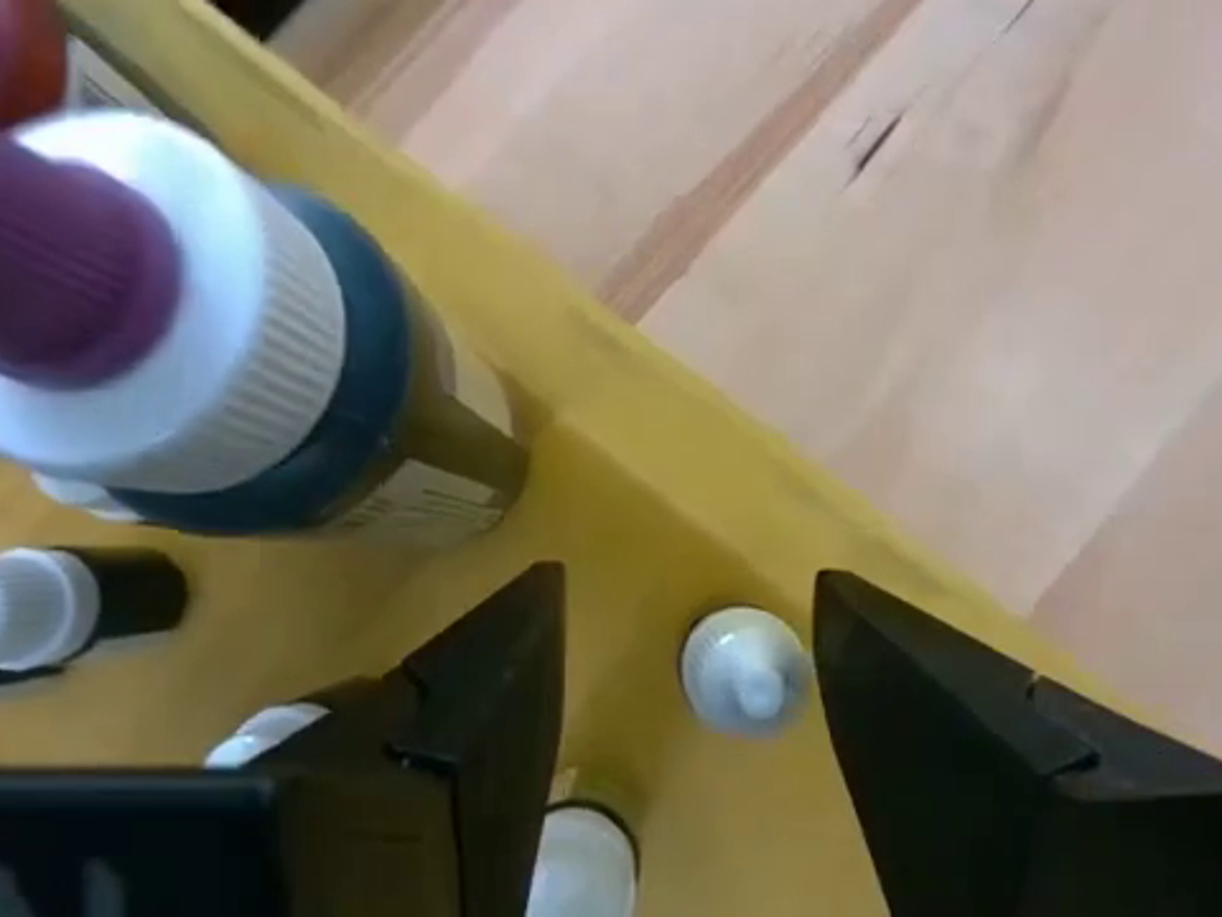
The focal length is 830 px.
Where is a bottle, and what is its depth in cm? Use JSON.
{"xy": [182, 345], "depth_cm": 5.5}
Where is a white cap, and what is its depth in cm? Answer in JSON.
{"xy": [1, 612], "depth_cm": 11.3}
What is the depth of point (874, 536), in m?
0.146
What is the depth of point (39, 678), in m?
0.145
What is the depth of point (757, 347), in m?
0.152
